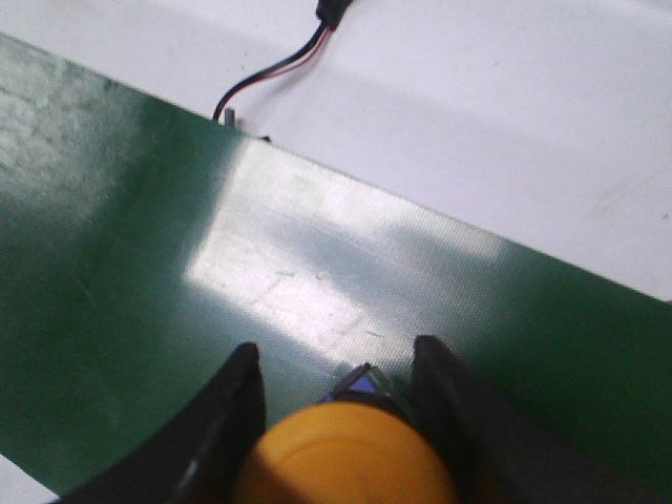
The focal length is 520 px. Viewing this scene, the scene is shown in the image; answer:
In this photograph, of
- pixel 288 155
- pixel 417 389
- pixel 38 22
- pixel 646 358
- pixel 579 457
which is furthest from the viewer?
pixel 38 22

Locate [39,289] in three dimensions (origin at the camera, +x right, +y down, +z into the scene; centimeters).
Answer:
(-11.4, 1.9, 20.2)

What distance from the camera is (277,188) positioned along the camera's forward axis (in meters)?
0.195

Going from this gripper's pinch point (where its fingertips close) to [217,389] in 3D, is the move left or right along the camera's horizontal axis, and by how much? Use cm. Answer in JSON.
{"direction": "left", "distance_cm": 2.3}

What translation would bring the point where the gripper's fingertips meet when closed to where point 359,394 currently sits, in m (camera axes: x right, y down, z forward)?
(0.003, 0.004, 0.003)

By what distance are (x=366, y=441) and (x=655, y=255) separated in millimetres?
207

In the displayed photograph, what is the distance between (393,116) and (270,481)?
0.222 m

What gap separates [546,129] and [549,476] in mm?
226

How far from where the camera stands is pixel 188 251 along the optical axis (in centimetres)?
19.6

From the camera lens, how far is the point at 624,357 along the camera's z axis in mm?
163

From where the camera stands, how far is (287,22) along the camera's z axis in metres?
0.298

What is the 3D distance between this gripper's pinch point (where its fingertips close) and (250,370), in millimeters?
26

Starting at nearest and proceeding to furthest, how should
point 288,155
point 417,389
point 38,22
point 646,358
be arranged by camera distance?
point 417,389
point 646,358
point 288,155
point 38,22

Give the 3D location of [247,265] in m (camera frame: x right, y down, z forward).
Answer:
(-0.032, 0.009, 0.190)

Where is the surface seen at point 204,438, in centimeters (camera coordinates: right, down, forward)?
(-1.9, 2.9, 7.6)

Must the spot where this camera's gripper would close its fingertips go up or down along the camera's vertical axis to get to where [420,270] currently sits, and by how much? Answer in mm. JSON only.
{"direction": "up", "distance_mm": 21}

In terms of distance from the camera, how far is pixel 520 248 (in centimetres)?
17.5

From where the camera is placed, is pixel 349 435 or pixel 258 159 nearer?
pixel 349 435

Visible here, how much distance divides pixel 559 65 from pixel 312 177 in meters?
0.157

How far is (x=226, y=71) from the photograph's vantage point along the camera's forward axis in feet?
0.969

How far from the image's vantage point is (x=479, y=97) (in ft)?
0.880

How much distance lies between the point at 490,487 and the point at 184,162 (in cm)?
17.1

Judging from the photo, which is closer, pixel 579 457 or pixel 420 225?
pixel 579 457

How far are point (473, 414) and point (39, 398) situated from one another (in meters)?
0.173

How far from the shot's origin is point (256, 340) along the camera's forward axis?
18.4cm

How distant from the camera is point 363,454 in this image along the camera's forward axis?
0.268 ft
